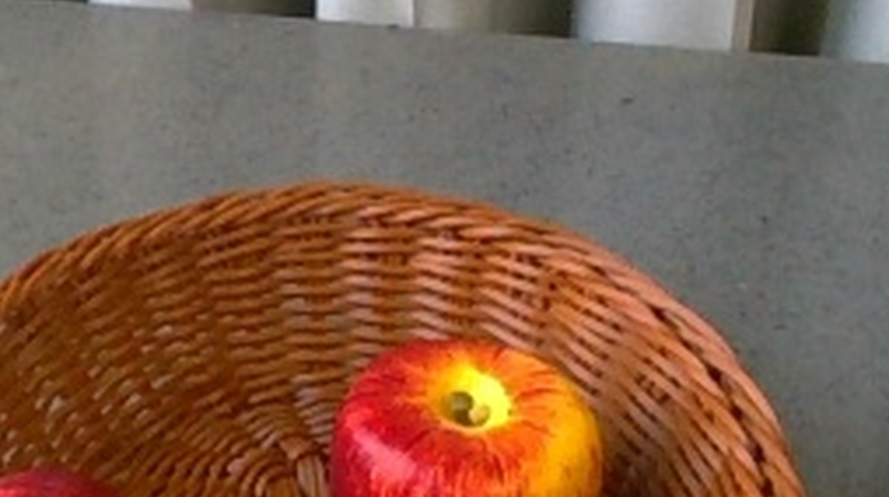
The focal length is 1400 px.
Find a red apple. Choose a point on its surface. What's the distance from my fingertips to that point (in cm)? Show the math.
Where the fingertips would meet: at (444, 455), depth ≈ 10.2 cm
Red apple: at (460, 435), depth ≈ 33.4 cm
Forward = object depth − fingertip depth = 33.4 − 10.2 = 23.2 cm
Right of the fingertips ≈ 2.4 cm
Down from the fingertips ≈ 4.4 cm
Straight-line distance = √(forward² + right² + down²) = √(23.2² + 2.4² + 4.4²) = 23.7 cm
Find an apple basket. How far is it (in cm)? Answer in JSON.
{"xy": [180, 348], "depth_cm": 43.5}
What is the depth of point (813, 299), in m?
0.515
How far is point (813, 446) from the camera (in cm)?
45.0
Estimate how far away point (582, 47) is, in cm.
69.1
